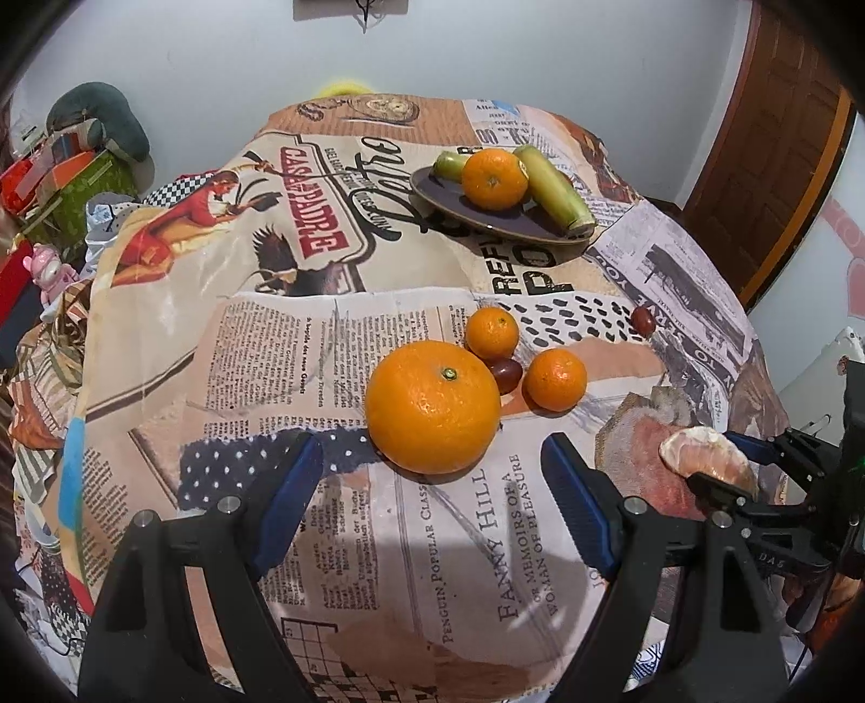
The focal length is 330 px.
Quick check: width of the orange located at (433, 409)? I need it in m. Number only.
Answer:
0.062
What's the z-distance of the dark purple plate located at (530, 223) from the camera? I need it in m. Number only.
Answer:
0.306
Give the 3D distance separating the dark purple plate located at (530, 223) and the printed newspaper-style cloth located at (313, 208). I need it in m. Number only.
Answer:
0.211
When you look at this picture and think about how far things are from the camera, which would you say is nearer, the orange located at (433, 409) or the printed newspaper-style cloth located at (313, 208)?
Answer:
orange
